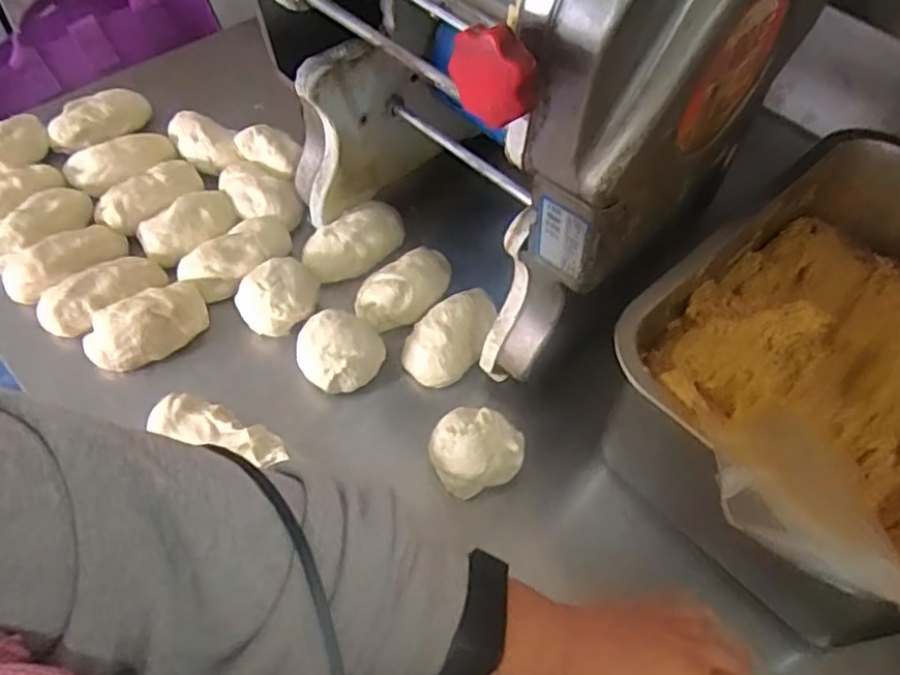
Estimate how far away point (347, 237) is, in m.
0.615
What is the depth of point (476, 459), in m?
0.493
